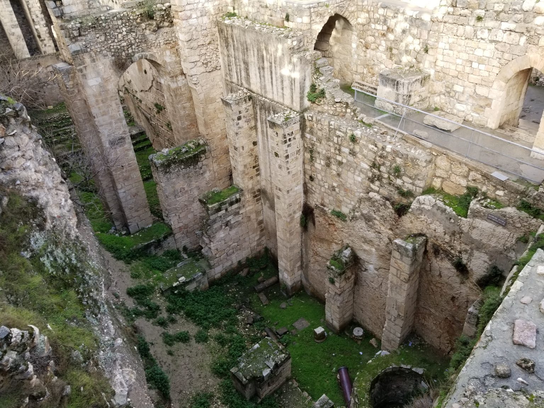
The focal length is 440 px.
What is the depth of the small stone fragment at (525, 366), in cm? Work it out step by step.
Edge pixels: (516, 360), (534, 371)
Actual size ≈ 19.1 cm
Size in the image = √((534 - 516)² + (371 - 360)²) = 21 px
Distance from the camera = focal length × actual size / size in the image = 440 × 19.1 / 21 = 400.2 cm
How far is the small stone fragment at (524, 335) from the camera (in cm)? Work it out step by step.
Edge pixels: (524, 320), (524, 345)
Actual size ≈ 25.3 cm
Size in the image = 345 - 320 = 25 px
Distance from the camera = focal length × actual size / size in the image = 440 × 25.3 / 25 = 445.3 cm
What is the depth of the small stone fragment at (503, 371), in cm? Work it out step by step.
Edge pixels: (494, 371), (511, 371)
Actual size ≈ 15.7 cm
Size in the image = 511 - 494 = 17 px
Distance from the camera = focal length × actual size / size in the image = 440 × 15.7 / 17 = 406.4 cm
